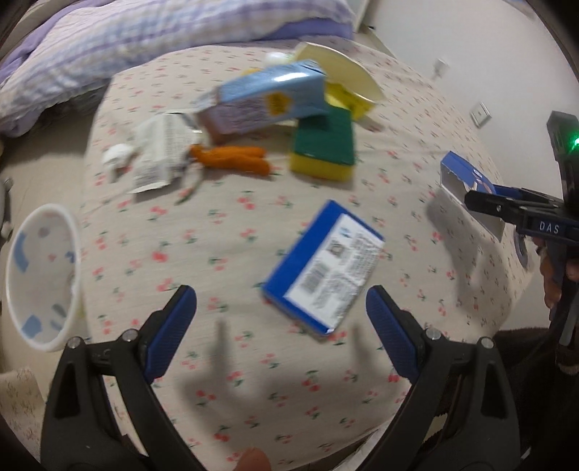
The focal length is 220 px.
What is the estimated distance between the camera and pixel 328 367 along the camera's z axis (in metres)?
0.145

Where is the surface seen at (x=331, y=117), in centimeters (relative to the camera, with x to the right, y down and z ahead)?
(5.2, -11.3, 20.5)

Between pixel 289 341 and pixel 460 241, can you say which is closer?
pixel 289 341

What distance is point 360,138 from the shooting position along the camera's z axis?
0.242 m

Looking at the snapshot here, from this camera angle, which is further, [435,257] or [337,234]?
[435,257]

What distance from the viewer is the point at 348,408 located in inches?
5.19

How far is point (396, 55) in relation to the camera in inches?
40.82

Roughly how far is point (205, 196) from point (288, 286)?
0.349 ft

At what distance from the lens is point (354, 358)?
0.150 meters

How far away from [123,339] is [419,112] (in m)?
0.474

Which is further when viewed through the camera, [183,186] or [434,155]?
[434,155]

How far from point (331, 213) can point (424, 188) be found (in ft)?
0.508

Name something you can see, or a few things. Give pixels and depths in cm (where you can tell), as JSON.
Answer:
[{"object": "beige bedsheet", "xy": [224, 225], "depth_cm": 17.9}, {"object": "lilac checked quilt", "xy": [144, 40]}, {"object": "green-and-yellow sponge", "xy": [322, 148], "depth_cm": 18.6}]

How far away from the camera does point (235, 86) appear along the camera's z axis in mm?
162

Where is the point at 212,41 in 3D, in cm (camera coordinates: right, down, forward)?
(-12.8, -35.0, 29.5)

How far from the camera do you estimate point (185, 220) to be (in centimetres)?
17.5

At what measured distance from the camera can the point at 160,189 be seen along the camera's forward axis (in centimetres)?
18.2

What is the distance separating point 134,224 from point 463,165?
32.0cm
